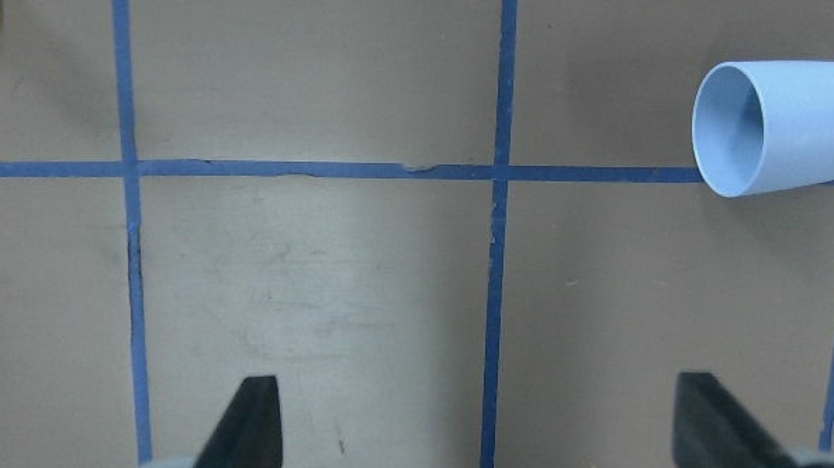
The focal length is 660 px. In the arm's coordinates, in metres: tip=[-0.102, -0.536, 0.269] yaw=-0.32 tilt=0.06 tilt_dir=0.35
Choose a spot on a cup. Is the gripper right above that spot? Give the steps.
Cup: at (778, 125)
Spot straight below the gripper: (436, 218)
Offset right in the image ≈ 0.178 m
Offset up in the image ≈ 0.058 m
Image right, in the arm's axes = (cos(yaw), sin(yaw)) = (cos(-0.32), sin(-0.32)) = (0.949, -0.315)
Image up, in the arm's axes = (-sin(yaw), cos(yaw)) = (0.315, 0.949)
Move = offset right × image right + offset up × image up = 0.178 × (0.949, -0.315) + 0.058 × (0.315, 0.949) = (0.187, -0.001) m
New position = tip + move = (-0.102, -0.536) + (0.187, -0.001) = (0.085, -0.537) m
Distance to move = √(0.187² + (-0.001)²) = 0.187 m
Lined up (within 0.02 m)? 0.187 ≥ 0.02, so no
